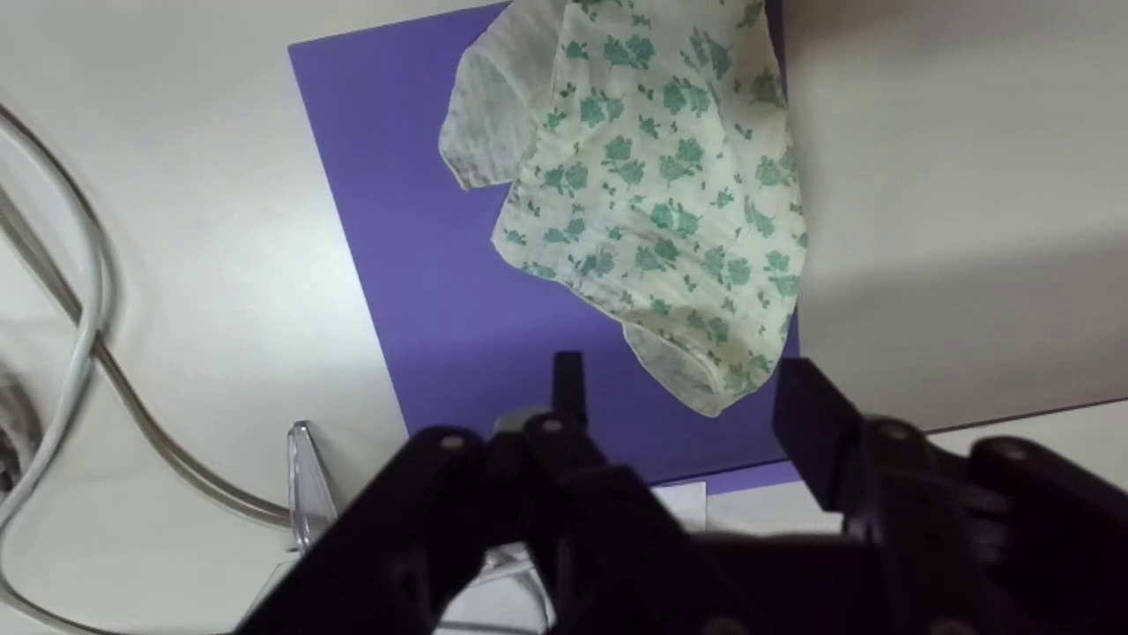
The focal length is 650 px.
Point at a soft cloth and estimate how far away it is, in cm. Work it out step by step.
Pixel: (656, 193)
Endpoints: (501, 208), (803, 208)
Apparent span = 803 - 501 = 302 px
Actual span ≈ 16.0 cm
Distance from the camera = focal length * actual span / apparent span = 650 * 16.0 / 302 = 34.4 cm
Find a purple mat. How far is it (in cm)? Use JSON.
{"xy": [431, 265], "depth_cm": 38.4}
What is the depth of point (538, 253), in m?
0.35
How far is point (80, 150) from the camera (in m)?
0.35
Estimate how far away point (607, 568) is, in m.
0.08
